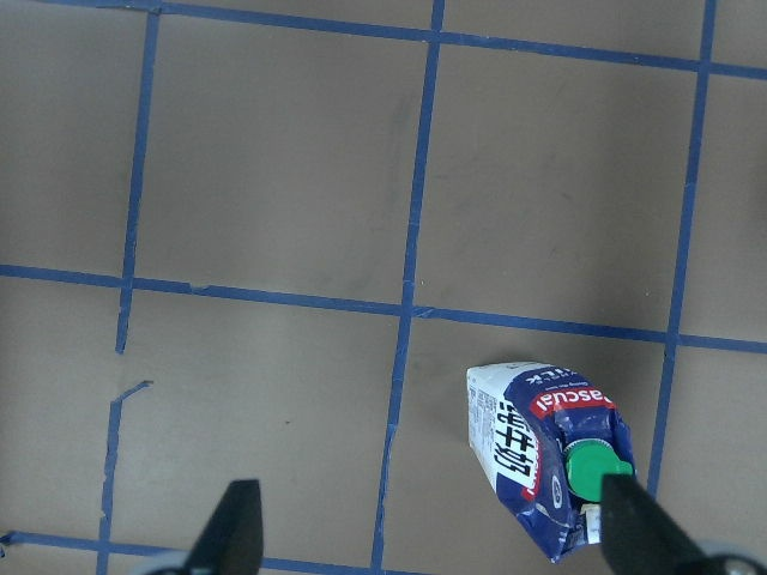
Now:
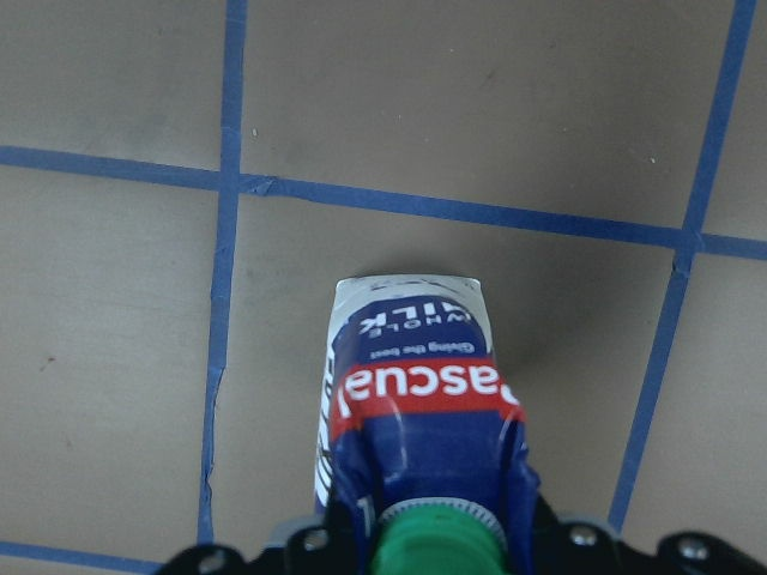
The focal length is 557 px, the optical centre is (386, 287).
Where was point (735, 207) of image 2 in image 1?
[696, 319]
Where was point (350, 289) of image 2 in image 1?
[485, 371]
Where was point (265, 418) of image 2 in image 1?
[421, 457]
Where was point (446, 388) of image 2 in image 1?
[582, 398]
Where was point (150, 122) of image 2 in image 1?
[362, 278]
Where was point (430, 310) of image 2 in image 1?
[560, 371]
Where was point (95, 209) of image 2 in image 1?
[325, 328]
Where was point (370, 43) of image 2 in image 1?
[487, 235]
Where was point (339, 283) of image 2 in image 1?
[469, 370]
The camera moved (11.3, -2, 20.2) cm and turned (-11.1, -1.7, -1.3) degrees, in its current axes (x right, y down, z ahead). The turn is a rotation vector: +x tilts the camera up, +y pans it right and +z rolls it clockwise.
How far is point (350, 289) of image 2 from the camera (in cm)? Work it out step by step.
In image 1: (485, 371)
Lens distortion: small
Corrected for the turn = (485, 371) rotated by (11.1, 1.7, 1.3) degrees = (500, 265)
Shift in x = 500 − 350 = 150 px
Pixels from centre = 500 − 386 = 114 px
Depth = (focal length × move right − pixels from centre × move ahead) / shift = (557 × 11.3 − 114 × 20.2) / 150 = (6294.1 − 2302.8) / 150 = 3991.3 / 150 = 26.6 cm
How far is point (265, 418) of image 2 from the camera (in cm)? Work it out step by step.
In image 1: (421, 457)
Lens distortion: small
Corrected for the turn = (421, 457) rotated by (11.1, 1.7, 1.3) degrees = (433, 345)
Shift in x = 433 − 265 = 168 px
Pixels from centre = 433 − 386 = 47 px
Depth = (focal length × move right − pixels from centre × move ahead) / shift = (557 × 11.3 − 47 × 20.2) / 168 = (6294.1 − 949.4) / 168 = 5344.7 / 168 = 31.8 cm
